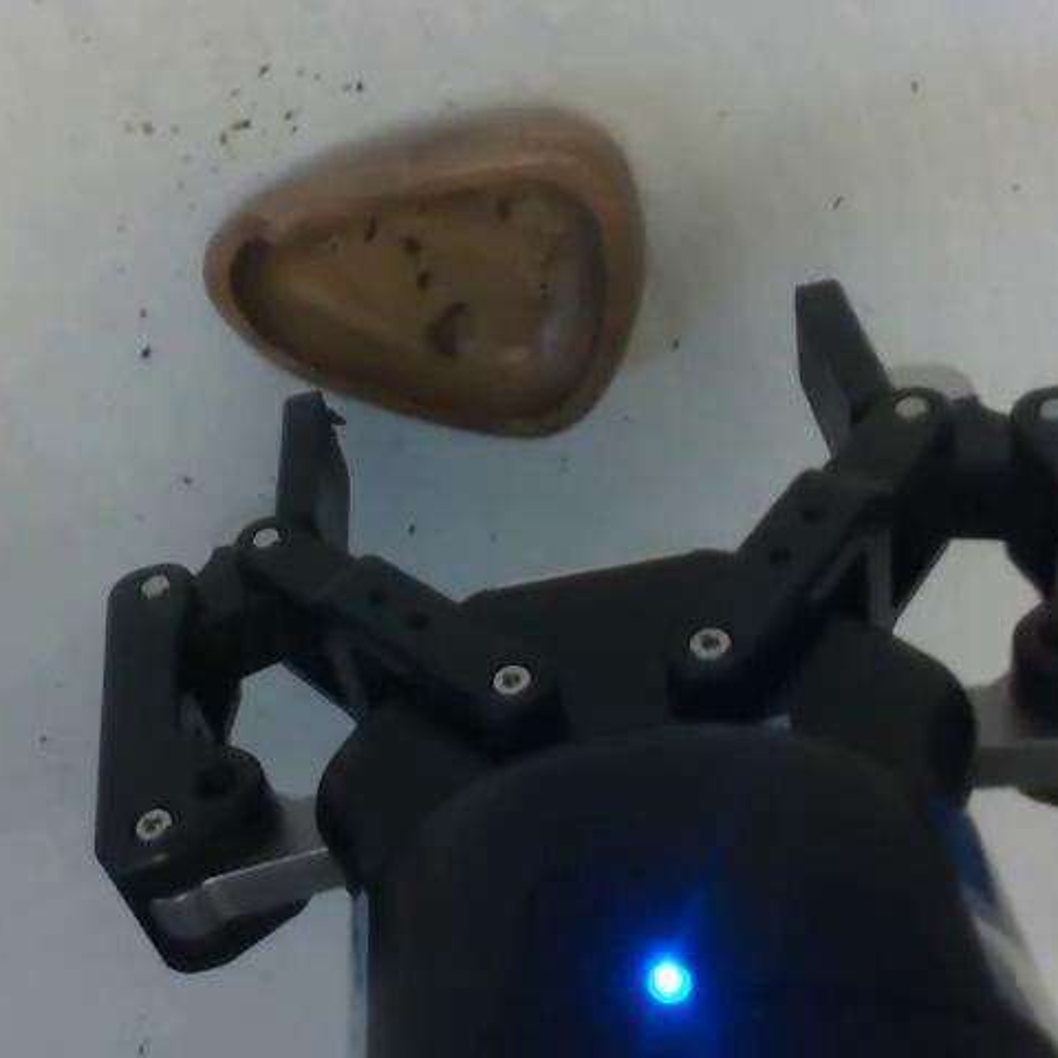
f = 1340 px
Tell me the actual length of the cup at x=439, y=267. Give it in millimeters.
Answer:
96 mm
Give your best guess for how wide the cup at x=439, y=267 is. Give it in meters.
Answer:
0.068 m
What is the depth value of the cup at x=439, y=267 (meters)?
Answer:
0.301 m
